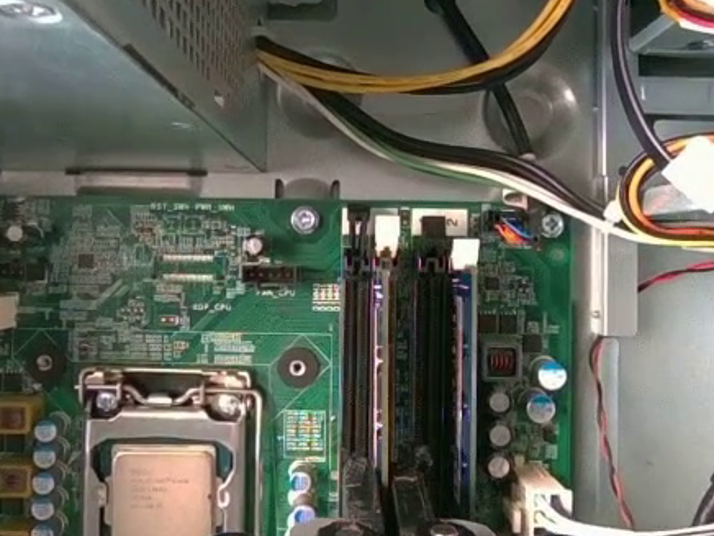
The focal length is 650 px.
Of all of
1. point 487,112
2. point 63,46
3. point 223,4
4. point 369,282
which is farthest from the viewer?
point 487,112

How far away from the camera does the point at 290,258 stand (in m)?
0.191

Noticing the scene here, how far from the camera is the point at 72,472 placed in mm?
188

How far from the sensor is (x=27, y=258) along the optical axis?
0.624ft

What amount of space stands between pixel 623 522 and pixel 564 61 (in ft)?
0.470

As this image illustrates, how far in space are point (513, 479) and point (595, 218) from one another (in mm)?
75

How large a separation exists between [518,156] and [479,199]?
20mm

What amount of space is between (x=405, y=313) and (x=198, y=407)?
6.5 centimetres

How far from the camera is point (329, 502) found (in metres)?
0.188

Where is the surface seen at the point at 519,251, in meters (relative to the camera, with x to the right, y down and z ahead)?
(0.048, -0.005, 0.191)

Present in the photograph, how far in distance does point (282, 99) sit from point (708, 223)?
0.124 meters

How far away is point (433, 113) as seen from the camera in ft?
0.650

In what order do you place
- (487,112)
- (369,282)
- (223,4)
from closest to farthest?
1. (223,4)
2. (369,282)
3. (487,112)

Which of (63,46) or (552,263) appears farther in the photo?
(552,263)

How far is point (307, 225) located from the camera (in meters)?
0.190

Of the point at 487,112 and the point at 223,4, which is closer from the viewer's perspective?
the point at 223,4

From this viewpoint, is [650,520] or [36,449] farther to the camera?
[650,520]

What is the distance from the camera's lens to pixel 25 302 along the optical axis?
190 mm

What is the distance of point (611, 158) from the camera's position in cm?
19.6

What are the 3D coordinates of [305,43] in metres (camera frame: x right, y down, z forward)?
(-0.016, -0.070, 0.199)

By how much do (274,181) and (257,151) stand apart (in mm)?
17

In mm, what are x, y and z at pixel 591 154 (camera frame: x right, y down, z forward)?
(73, -35, 201)

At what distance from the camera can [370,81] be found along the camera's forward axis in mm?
166
